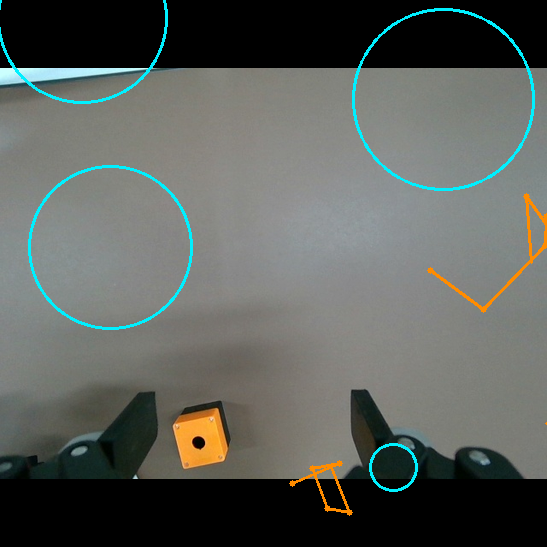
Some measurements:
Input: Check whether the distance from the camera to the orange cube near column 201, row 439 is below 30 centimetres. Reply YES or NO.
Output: NO
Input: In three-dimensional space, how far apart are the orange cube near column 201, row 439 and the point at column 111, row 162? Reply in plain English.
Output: A string stretched from the orange cube near column 201, row 439 to the point at column 111, row 162 would measure 50.5 centimetres.
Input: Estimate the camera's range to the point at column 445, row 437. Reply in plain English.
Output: From the lens, the point at column 445, row 437 is about 58.5 centimetres away.
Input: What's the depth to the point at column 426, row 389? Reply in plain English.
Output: The camera is separated from the point at column 426, row 389 by 58.3 centimetres.
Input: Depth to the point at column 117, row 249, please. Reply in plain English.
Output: Relative to the camera, the point at column 117, row 249 sits at a depth of 59.1 centimetres.
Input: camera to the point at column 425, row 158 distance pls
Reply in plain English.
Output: The distance from the camera to the point at column 425, row 158 is 56.5 centimetres.
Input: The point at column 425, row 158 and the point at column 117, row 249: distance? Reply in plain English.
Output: Taking depth into account, the point at column 425, row 158 and the point at column 117, row 249 are 56.3 centimetres apart.
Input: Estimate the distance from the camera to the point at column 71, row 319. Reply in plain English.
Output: The point at column 71, row 319 is at a depth of 60.0 centimetres.
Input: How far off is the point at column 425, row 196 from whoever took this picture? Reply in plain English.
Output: The distance between the lens and the point at column 425, row 196 is 56.8 centimetres.
